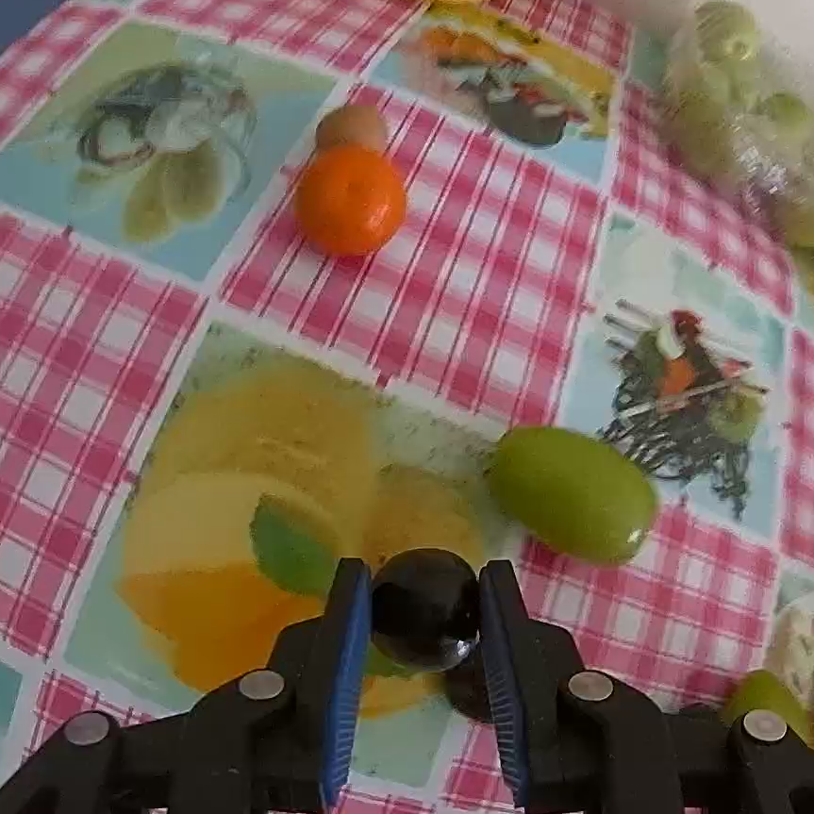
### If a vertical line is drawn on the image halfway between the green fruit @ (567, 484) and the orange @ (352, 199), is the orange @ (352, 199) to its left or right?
left

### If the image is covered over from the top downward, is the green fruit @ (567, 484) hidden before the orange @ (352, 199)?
no

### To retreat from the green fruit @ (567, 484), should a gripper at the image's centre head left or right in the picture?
left

